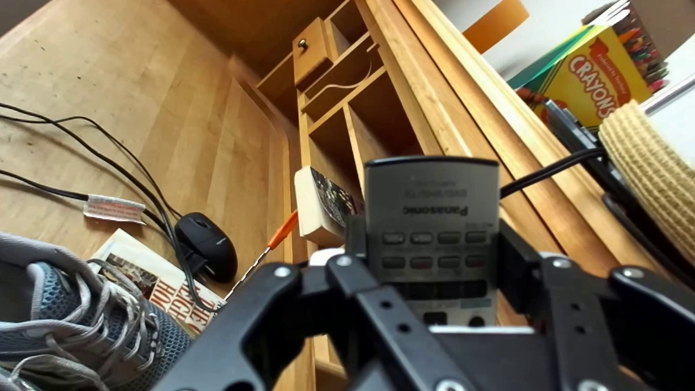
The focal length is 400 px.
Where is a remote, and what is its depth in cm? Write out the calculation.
Pixel: (430, 193)
Edge pixels: (367, 240), (496, 241)
Size in pixels = √((496 - 367)² + (241 - 240)²) = 129 px
True size ≈ 4.7 cm
Distance from the camera = focal length · true size / size in pixels = 400 · 4.7 / 129 = 14.6 cm
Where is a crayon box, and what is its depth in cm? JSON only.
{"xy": [585, 75], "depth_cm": 33.4}
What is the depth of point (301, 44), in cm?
78.7
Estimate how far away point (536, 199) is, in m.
0.277
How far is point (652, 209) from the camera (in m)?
0.199
